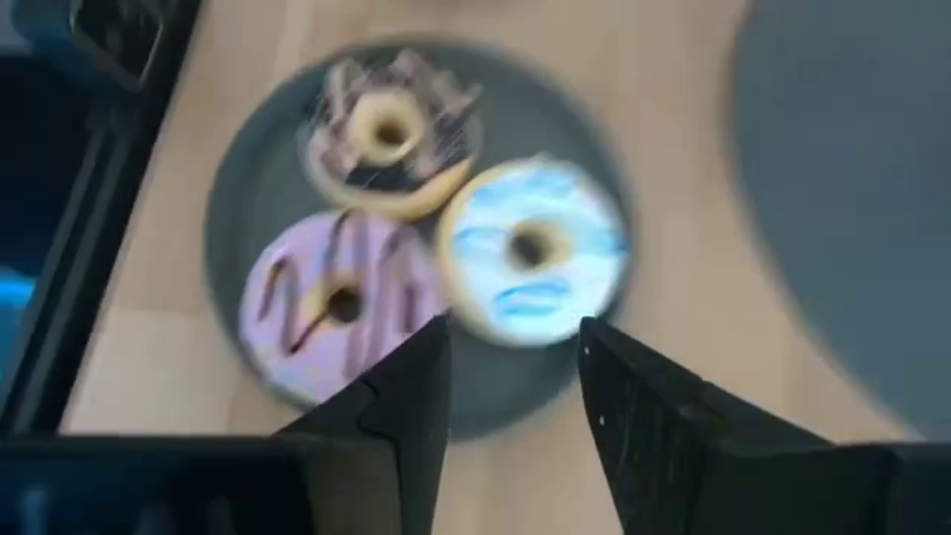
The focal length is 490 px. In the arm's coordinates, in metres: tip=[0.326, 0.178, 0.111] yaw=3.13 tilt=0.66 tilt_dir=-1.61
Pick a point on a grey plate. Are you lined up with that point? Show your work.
Grey plate: at (507, 379)
Going straight down, the gripper lands at: (491, 384)
Offset right in the picture: about 0.007 m
Offset up in the picture: about 0.002 m
Picture right, in the arm's axes = (cos(yaw), sin(yaw)) = (cos(3.13), sin(3.13)) = (-1.000, 0.012)
Picture up, in the arm's axes = (-sin(yaw), cos(yaw)) = (-0.012, -1.000)
Move = offset right * picture right + offset up * picture up = 0.007 * (-1.000, 0.012) + 0.002 * (-0.012, -1.000) = (-0.007, -0.002) m
Goal = tip + move = (0.326, 0.178) + (-0.007, -0.002) = (0.319, 0.176) m
Distance to move = sqrt((-0.007)^2 + (-0.002)^2) = 0.007 m
Lined up (within 0.02 m)? 0.007 < 0.02, so yes
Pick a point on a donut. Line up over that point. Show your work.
Donut: at (342, 296)
Going straight down, the gripper lands at: (491, 384)
Offset right in the picture: about -0.063 m
Offset up in the picture: about 0.033 m
Picture right, in the arm's axes = (cos(yaw), sin(yaw)) = (cos(3.13), sin(3.13)) = (-1.000, 0.012)
Picture up, in the arm's axes = (-sin(yaw), cos(yaw)) = (-0.012, -1.000)
Move = offset right * picture right + offset up * picture up = -0.063 * (-1.000, 0.012) + 0.033 * (-0.012, -1.000) = (0.063, -0.034) m
Goal = tip + move = (0.326, 0.178) + (0.063, -0.034) = (0.389, 0.144) m
Distance to move = sqrt(0.063^2 + (-0.034)^2) = 0.072 m
Lined up already (within 0.02 m)? 0.072 >= 0.02, so no
